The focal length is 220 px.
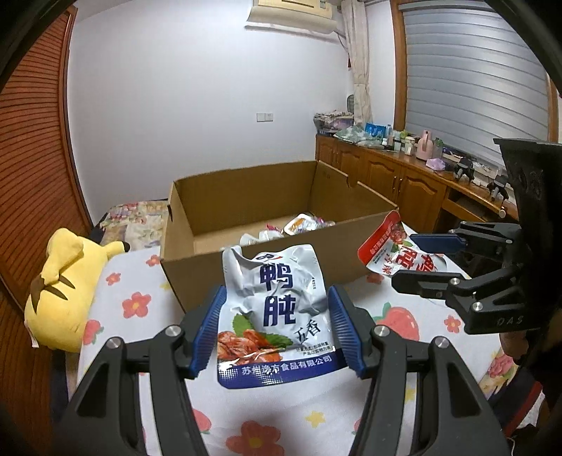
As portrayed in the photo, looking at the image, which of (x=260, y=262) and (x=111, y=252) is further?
(x=111, y=252)

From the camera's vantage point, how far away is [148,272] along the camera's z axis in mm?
332

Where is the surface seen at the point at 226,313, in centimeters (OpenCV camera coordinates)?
(-2.7, 4.1, 10.3)

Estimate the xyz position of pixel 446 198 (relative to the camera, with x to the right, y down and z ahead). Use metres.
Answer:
(1.022, -0.215, 1.023)

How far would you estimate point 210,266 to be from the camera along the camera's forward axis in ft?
0.657

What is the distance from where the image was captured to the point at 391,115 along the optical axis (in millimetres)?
1612

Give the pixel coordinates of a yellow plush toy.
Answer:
(67, 284)

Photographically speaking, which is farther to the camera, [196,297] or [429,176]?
[429,176]

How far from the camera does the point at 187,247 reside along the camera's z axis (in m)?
0.318

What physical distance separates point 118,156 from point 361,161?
7.254 feet

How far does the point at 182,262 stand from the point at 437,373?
0.661 feet

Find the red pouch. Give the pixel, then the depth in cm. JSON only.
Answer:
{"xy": [390, 248], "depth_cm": 16.1}

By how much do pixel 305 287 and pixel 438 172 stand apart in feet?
4.825

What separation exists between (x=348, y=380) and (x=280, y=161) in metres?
2.239

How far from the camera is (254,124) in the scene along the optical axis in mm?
1908

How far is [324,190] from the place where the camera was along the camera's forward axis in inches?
17.14

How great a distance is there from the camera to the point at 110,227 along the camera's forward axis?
910 mm

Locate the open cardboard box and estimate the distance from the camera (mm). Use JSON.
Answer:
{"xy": [351, 259], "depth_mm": 287}

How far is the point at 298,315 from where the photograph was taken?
104 mm
